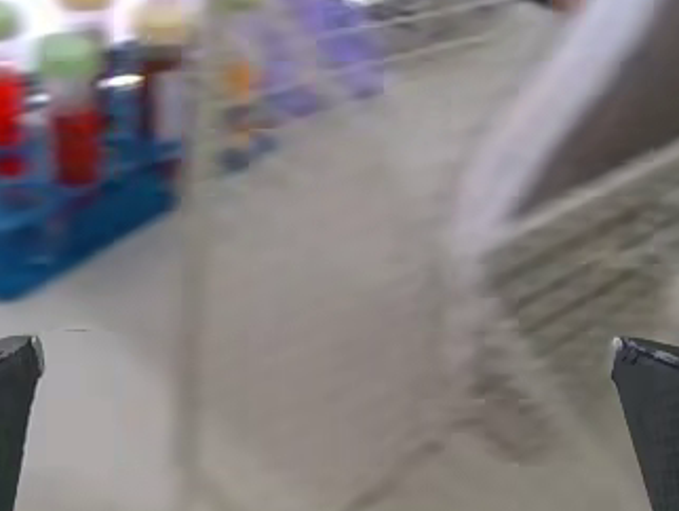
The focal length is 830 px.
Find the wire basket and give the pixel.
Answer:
(197,193)

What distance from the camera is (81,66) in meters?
0.409

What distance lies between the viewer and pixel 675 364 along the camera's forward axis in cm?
9.3

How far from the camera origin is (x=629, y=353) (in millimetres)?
104

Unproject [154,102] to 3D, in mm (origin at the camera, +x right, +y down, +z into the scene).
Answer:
(-103, -84, 462)

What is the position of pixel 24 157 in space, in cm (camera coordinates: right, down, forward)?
(-16.7, -5.2, 43.2)

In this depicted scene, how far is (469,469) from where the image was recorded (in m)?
0.360

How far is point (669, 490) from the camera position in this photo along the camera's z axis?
0.308ft

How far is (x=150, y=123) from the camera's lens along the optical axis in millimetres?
465

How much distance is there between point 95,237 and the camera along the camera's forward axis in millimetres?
448

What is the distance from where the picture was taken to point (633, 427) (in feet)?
0.345
